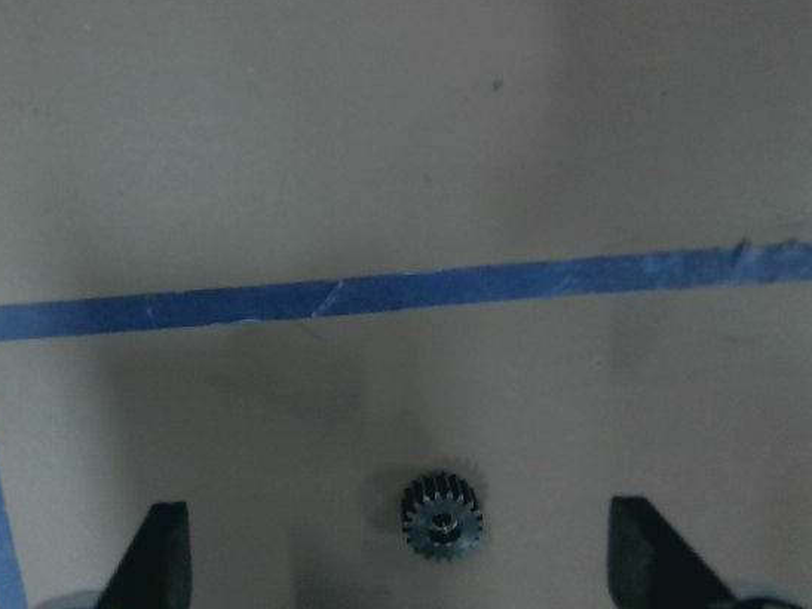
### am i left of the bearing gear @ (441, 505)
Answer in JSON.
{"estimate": true}

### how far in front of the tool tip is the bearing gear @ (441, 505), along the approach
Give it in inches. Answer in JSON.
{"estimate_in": 1.0}

